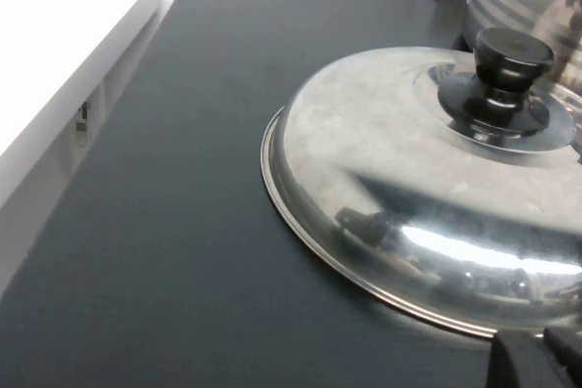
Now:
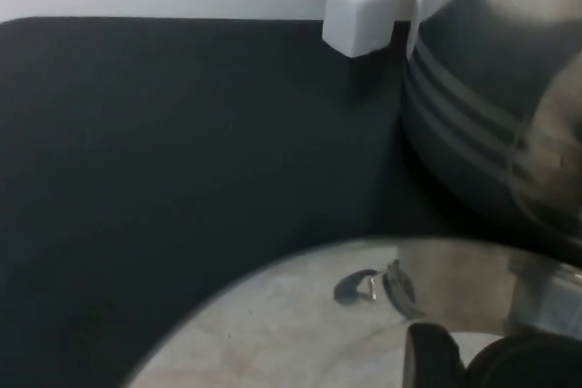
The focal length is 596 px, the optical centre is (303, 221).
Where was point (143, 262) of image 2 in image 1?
[294, 45]
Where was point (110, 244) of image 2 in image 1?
[276, 35]
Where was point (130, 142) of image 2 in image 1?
out of view
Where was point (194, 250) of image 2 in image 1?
[323, 47]
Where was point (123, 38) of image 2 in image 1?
out of view
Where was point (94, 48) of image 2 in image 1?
out of view
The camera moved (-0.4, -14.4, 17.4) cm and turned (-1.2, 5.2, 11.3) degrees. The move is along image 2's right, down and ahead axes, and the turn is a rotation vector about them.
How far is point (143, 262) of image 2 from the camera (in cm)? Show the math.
Match in image 1: (294, 45)
Lens distortion: small
Without the rotation = (294, 45) rotated by (1.2, -5.2, -11.3) degrees = (204, 41)
Disparity in y = 41 - 262 = -221 px
Pixels from centre = 41 - 221 = -180 px
Depth = (focal length * move down - pixels from centre * move ahead) / disparity = (596 * (-14.4) - (-180) * 17.4) / (-221) = (-8582.4 - (-3132)) / (-221) = -5450.4 / (-221) = 24.7 cm
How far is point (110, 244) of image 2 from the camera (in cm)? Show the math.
Match in image 1: (276, 35)
Lens distortion: small
Without the rotation = (276, 35) rotated by (1.2, -5.2, -11.3) degrees = (183, 34)
Disparity in y = 34 - 244 = -210 px
Pixels from centre = 34 - 221 = -187 px
Depth = (focal length * move down - pixels from centre * move ahead) / disparity = (596 * (-14.4) - (-187) * 17.4) / (-210) = (-8582.4 - (-3253.8)) / (-210) = -5328.6 / (-210) = 25.4 cm
